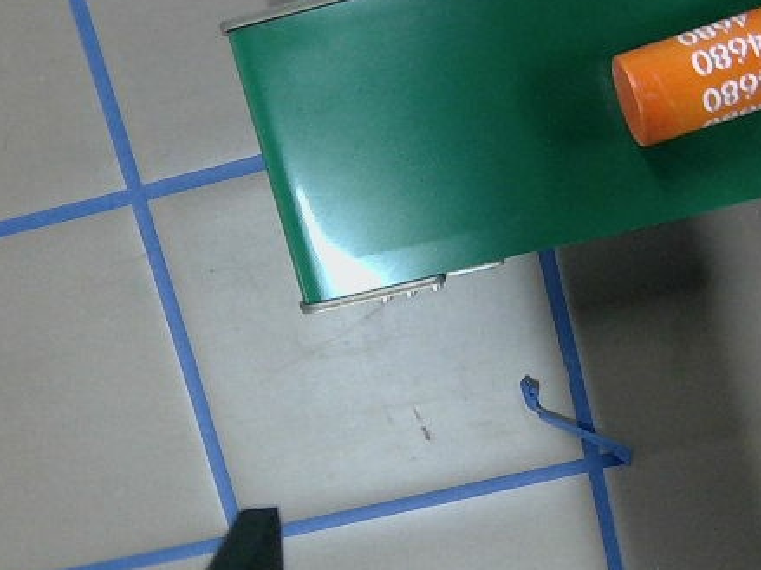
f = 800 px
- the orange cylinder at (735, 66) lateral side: right
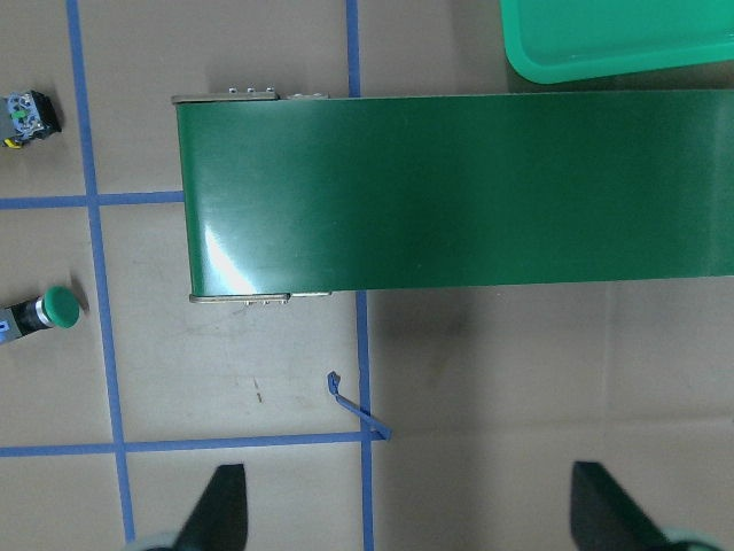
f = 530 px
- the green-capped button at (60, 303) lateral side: left
